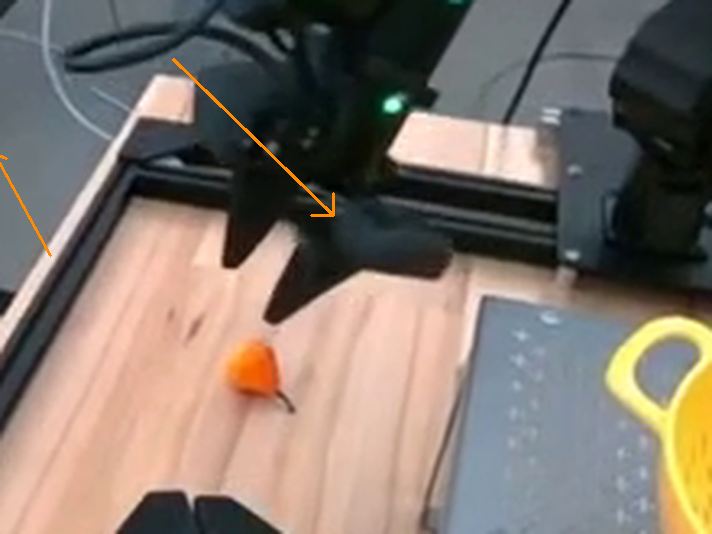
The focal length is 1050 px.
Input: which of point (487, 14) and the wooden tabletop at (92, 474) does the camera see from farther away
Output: point (487, 14)
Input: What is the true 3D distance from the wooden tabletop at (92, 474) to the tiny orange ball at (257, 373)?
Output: approx. 118 mm
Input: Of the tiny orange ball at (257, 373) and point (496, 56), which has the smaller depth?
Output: the tiny orange ball at (257, 373)
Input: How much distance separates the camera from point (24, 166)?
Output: approx. 2286 mm
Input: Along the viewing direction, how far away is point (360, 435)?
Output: approx. 624 mm
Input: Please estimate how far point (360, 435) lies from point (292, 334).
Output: approx. 92 mm
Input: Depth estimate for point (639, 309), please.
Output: approx. 748 mm
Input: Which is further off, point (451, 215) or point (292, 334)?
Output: point (451, 215)
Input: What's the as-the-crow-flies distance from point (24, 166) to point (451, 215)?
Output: approx. 1705 mm
